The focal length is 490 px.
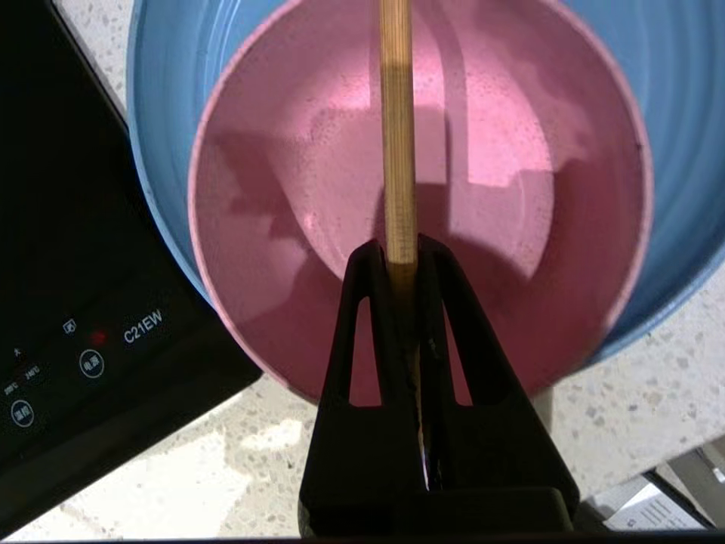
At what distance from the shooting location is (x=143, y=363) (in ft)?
0.664

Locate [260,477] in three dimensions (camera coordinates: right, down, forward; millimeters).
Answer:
(-42, 84, 201)

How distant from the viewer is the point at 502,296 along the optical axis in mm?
161

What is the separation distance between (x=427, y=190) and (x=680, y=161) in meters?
0.076

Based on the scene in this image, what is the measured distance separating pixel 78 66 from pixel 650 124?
216mm

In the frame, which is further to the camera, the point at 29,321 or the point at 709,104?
the point at 29,321

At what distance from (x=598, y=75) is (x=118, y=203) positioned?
0.585ft

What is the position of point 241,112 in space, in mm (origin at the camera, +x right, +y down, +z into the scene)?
(-34, -45, 138)

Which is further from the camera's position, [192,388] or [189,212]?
[192,388]

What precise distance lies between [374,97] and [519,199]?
5.9 centimetres

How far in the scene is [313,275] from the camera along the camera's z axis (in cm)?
17.2

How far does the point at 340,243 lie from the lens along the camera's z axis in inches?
6.85

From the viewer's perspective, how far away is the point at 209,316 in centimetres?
19.2

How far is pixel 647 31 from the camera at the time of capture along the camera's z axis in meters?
0.146

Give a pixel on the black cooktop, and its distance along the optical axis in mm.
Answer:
[16,227], 215 mm

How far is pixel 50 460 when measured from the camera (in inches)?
8.65

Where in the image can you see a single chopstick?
[396,113]

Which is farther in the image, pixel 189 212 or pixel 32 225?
pixel 32 225

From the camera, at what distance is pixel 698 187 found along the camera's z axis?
0.141m
